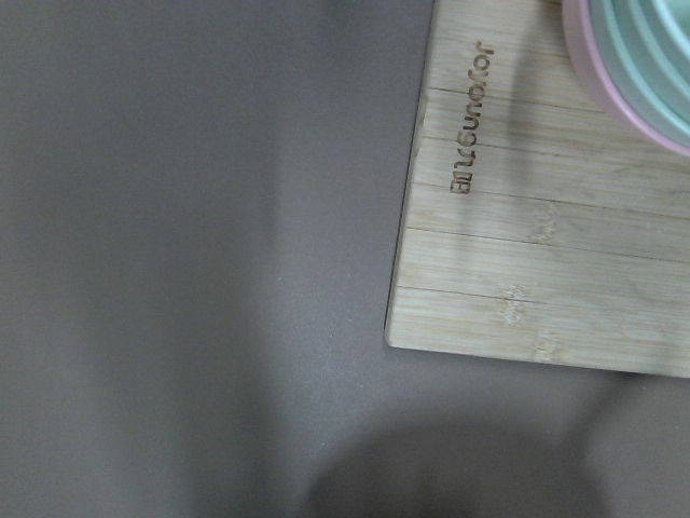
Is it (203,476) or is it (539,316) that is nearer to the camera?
(539,316)

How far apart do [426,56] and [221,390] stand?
0.210 m

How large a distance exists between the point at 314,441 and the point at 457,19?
239 mm

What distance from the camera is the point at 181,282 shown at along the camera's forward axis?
0.890 feet

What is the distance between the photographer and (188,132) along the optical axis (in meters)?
0.255

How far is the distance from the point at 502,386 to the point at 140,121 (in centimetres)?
24.6

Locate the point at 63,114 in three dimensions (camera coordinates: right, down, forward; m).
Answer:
(-0.143, -0.072, 0.251)

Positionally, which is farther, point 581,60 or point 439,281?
point 439,281

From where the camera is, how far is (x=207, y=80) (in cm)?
25.1

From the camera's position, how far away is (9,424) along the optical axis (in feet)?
0.935

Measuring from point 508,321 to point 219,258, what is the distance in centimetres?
15.8

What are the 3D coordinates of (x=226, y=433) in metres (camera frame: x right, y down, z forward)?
(-0.070, 0.103, 0.291)

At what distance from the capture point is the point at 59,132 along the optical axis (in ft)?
0.830

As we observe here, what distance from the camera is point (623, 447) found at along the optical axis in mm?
302

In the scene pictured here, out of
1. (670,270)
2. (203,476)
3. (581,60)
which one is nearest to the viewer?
(581,60)

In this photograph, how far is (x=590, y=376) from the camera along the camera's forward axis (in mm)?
291

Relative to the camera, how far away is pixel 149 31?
0.803 feet

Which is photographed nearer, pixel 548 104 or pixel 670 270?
pixel 548 104

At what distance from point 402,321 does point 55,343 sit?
0.192m

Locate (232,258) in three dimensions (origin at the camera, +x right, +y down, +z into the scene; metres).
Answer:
(-0.062, 0.001, 0.270)

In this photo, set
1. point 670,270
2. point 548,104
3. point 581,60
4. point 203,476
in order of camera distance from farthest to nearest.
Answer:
1. point 203,476
2. point 670,270
3. point 548,104
4. point 581,60

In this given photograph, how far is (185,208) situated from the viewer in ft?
0.864

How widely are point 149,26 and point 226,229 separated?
0.106m
